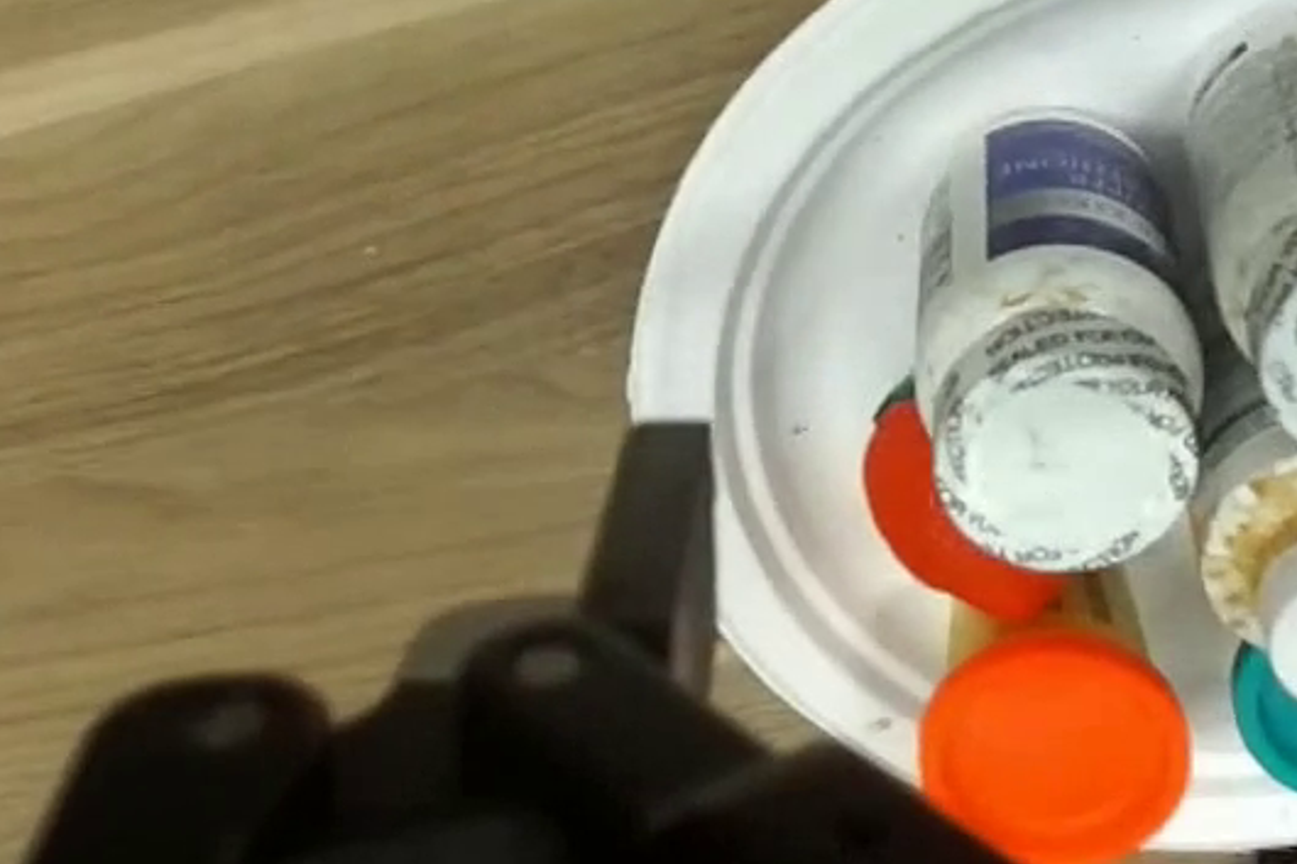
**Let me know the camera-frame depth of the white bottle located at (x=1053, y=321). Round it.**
About 27 centimetres.

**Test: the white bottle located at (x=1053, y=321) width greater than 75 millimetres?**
No.

